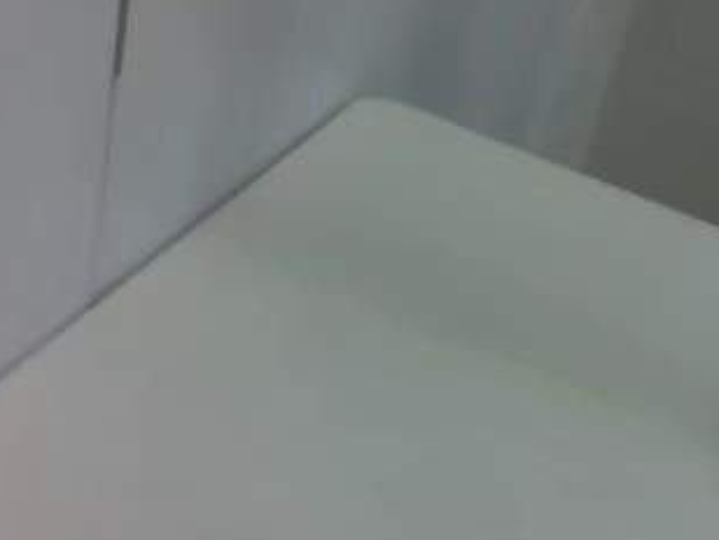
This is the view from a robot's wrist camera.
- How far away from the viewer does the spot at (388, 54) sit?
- 77.6cm
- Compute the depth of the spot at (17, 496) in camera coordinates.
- 48.3cm
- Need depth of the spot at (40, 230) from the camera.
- 51.0cm
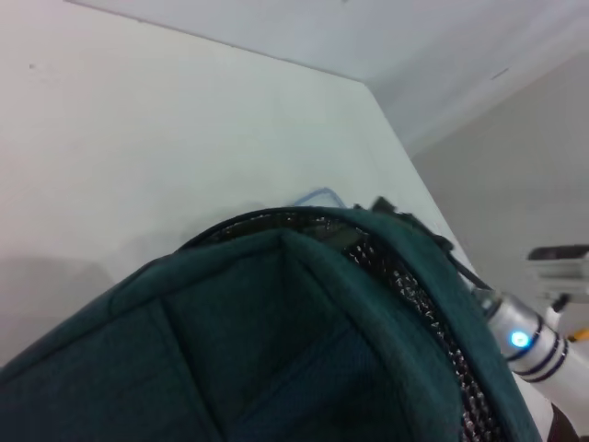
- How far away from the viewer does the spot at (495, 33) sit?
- 92.3cm
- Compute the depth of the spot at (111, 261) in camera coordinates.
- 34.5cm
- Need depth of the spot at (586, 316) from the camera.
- 138.0cm
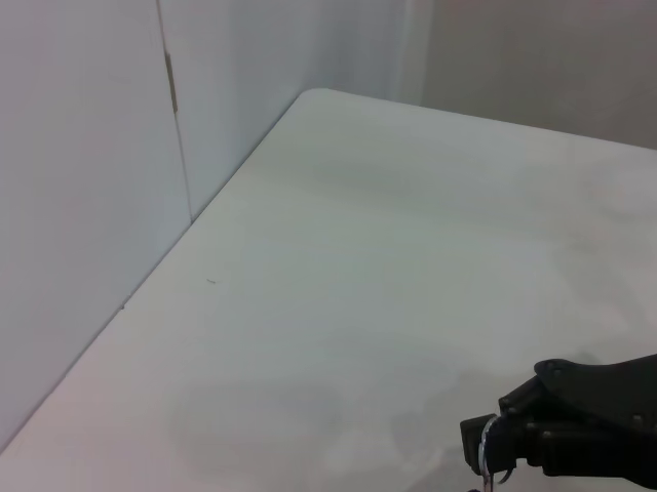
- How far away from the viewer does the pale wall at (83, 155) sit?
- 35.5cm
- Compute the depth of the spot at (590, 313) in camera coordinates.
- 45.8cm
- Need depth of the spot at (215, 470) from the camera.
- 35.8cm
